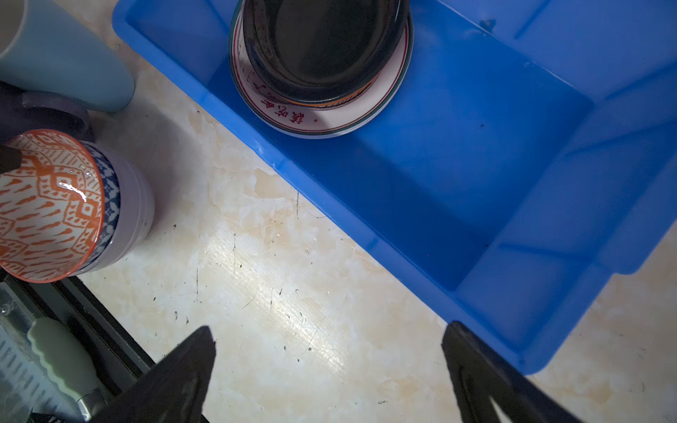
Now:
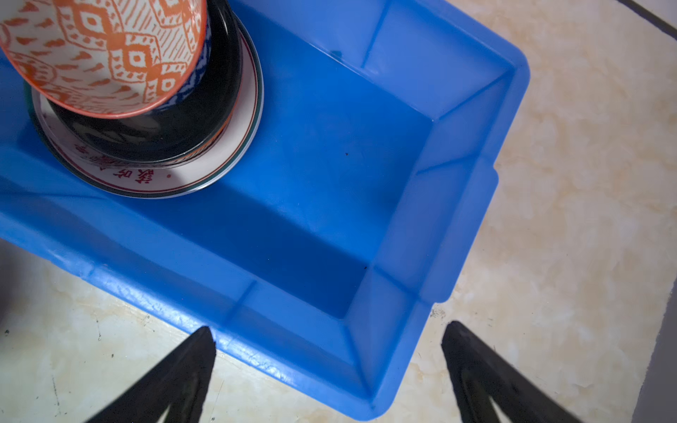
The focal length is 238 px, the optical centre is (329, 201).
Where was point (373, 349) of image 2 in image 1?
[512, 313]
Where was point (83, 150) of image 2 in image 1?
[260, 90]
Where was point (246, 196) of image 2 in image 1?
[374, 152]
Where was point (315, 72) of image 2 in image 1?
[461, 42]
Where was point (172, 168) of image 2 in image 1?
[320, 112]
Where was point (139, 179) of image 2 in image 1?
[292, 119]
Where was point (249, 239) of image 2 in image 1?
[370, 191]
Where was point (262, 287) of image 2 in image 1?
[380, 237]
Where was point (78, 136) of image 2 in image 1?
[261, 77]
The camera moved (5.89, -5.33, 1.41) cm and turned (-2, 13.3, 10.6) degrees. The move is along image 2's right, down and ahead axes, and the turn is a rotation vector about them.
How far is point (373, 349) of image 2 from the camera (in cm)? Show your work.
Match in image 1: (512, 313)
Lens distortion: small, but non-square pixels can throw off triangulation
Estimated depth ≈ 16.4 cm
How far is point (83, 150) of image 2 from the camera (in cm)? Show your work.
Match in image 1: (260, 90)
Lens distortion: small, but non-square pixels can throw off triangulation
Estimated depth ≈ 19.2 cm
